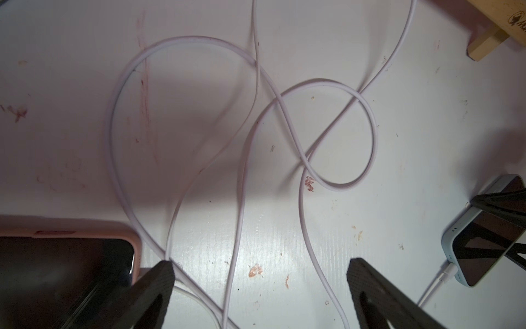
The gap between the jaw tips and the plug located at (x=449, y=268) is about 0.272 m.
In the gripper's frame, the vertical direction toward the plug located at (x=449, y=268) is down.
